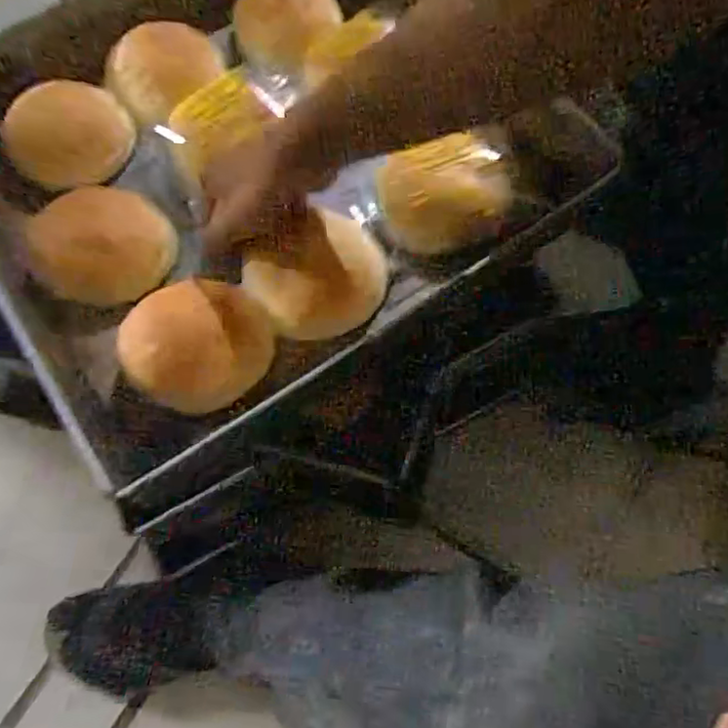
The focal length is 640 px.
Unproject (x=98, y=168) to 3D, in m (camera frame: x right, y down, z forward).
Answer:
(-0.226, -0.166, 0.545)

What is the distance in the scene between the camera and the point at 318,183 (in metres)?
0.46

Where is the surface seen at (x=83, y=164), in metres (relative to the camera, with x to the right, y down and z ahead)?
(-0.236, -0.168, 0.541)

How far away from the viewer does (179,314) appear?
440mm

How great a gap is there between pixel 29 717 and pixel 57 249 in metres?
0.46

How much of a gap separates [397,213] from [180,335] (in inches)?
7.20

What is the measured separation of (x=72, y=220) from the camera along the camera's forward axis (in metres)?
0.49

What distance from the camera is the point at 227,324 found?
44.9cm

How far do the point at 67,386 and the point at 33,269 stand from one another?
0.379 ft

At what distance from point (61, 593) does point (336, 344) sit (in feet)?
1.93

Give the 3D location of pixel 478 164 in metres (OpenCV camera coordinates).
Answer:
(0.084, -0.146, 0.469)

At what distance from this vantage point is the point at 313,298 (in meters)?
0.47

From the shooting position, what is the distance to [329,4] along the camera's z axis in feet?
1.87

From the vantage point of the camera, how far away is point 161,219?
51.7cm

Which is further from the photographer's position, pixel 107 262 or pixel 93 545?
pixel 93 545

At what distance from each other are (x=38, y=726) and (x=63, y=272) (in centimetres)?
45.0

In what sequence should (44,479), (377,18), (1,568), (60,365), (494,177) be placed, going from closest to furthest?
1. (60,365)
2. (494,177)
3. (377,18)
4. (1,568)
5. (44,479)

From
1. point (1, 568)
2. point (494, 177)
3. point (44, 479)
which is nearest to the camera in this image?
point (494, 177)

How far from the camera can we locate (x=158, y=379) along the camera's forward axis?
431mm

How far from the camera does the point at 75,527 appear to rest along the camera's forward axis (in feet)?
2.89

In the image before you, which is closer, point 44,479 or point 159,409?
point 159,409

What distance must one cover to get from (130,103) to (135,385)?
270 mm

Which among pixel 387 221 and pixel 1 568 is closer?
pixel 387 221
